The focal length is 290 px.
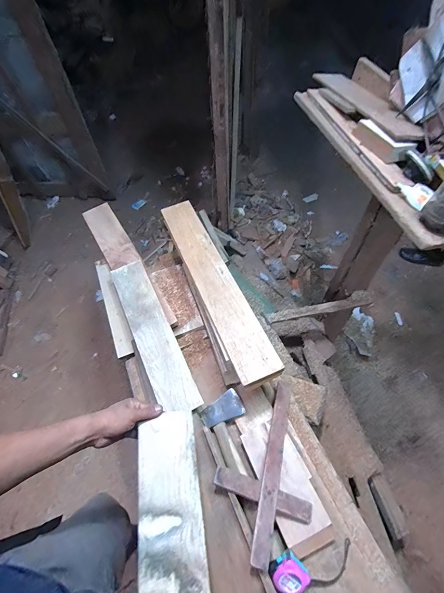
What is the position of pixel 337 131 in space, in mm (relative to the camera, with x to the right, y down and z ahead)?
(289, -412, 734)

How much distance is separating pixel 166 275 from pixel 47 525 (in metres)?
0.73

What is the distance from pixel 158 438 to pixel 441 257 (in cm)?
221.9

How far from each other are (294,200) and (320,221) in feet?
0.98

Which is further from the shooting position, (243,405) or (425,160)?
(243,405)

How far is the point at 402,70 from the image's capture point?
2.108 ft

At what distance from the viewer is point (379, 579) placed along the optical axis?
0.61m

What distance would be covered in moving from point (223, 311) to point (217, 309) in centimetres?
1.7

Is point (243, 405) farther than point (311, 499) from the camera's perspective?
Yes

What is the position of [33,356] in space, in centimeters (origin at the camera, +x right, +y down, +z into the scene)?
(-105.7, 33.3, 164.1)

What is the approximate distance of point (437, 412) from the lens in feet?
5.01

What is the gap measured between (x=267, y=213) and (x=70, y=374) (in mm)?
1694

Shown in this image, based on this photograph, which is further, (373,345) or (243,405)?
(373,345)

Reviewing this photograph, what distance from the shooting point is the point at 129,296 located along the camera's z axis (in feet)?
3.00

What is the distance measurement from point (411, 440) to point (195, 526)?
1.44 m

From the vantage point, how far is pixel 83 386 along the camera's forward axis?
61.39 inches

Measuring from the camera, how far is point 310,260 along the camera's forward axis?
6.645 feet

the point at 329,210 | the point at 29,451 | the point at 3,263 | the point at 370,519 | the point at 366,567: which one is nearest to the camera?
the point at 29,451

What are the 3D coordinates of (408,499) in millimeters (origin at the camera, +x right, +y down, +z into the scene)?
(867, 943, 1360)

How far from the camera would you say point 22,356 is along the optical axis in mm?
1641

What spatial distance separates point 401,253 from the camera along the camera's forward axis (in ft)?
6.67

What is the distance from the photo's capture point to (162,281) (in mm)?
1026

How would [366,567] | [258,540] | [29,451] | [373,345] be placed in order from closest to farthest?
[29,451]
[258,540]
[366,567]
[373,345]
